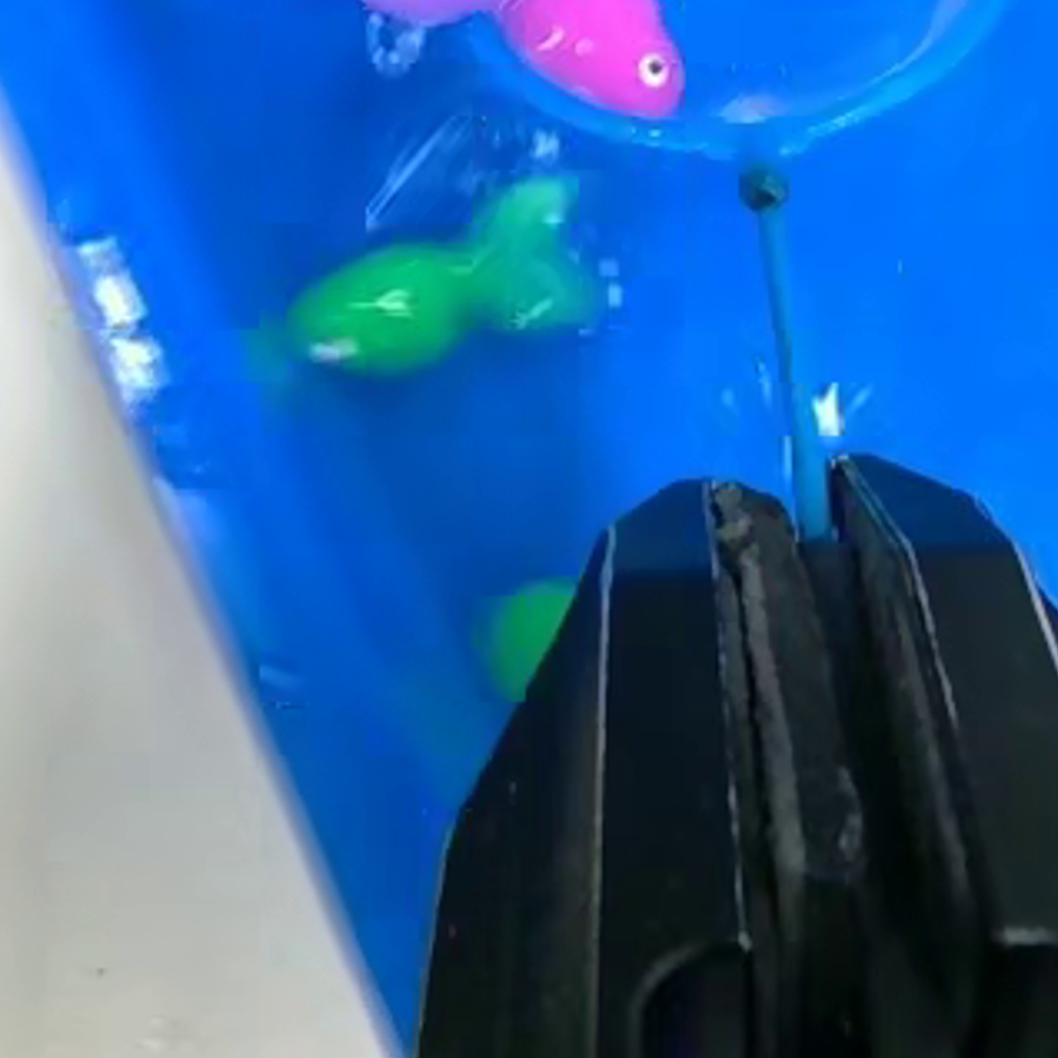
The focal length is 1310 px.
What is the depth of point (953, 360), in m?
0.17
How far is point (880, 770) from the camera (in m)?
0.07
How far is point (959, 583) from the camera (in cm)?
7.1
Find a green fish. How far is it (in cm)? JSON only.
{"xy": [400, 307], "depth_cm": 17.6}
